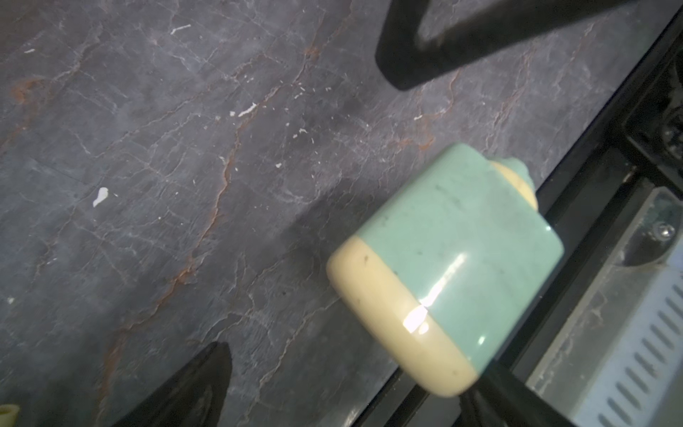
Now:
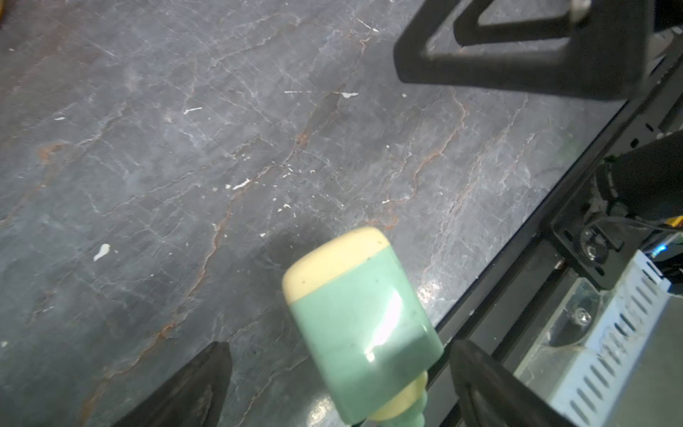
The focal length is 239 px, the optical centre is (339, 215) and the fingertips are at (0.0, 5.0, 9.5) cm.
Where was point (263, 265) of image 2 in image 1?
[283, 198]
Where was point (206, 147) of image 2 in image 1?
[202, 71]
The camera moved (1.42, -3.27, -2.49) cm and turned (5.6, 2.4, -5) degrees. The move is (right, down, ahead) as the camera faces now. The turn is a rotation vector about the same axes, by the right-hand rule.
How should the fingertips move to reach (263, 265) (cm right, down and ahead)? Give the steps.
Same point in image 1: (283, 198)
Lens distortion: small, but non-square pixels can throw off triangulation
Depth ≈ 17.4 cm
Right of the camera ≈ -5.5 cm
Down from the camera ≈ 3.4 cm
From the fingertips = (right, down, depth) − fingertips = (-5.5, 3.4, 17.4) − (0.0, 5.0, 9.5) = (-5.5, -1.6, 7.9) cm
Between the fingers? no
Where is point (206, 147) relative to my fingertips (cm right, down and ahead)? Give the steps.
Same point in image 1: (202, 71)
Lens distortion: small
Corrected for the turn = (202, 71) rotated by (-5.6, -2.4, 5) degrees = (208, 87)
Disparity in y = 87 − 147 = -60 px
Pixels from centre = 87 − 215 = -128 px
Depth = (focal length × move down − pixels from centre × move ahead) / disparity = (239 × (-3.27) − (-128) × (-2.49)) / (-60) = (-781.53 − 318.72) / (-60) = -1100.25 / (-60) = 18.3 cm
Right of the camera ≈ -10.2 cm
Down from the camera ≈ -4.8 cm
From the fingertips = (right, down, depth) − fingertips = (-10.2, -4.8, 18.3) − (0.0, 5.0, 9.5) = (-10.2, -9.8, 8.8) cm
Between the fingers? no
